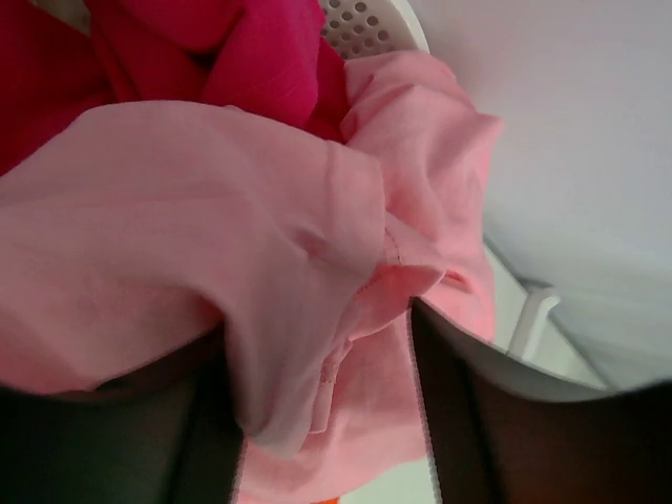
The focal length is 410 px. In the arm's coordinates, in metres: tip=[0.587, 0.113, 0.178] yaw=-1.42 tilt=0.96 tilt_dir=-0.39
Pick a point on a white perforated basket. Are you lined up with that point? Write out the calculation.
White perforated basket: pixel (362, 27)
Where the gripper would land if it went straight down: (334, 304)
Error right in the image ≈ 0.090 m
Error up in the image ≈ 0.151 m
Image right, in the arm's axes = (cos(yaw), sin(yaw)) = (cos(-1.42), sin(-1.42)) = (0.150, -0.989)
Image up, in the arm's axes = (-sin(yaw), cos(yaw)) = (0.989, 0.150)
Move = error right · image right + error up · image up = 0.090 · (0.150, -0.989) + 0.151 · (0.989, 0.150) = (0.163, -0.066) m
Goal = tip + move = (0.587, 0.113) + (0.163, -0.066) = (0.750, 0.047) m
Distance to move = √(0.163² + (-0.066)²) = 0.176 m
Lined up (within 0.02 m)? 0.176 ≥ 0.02, so no
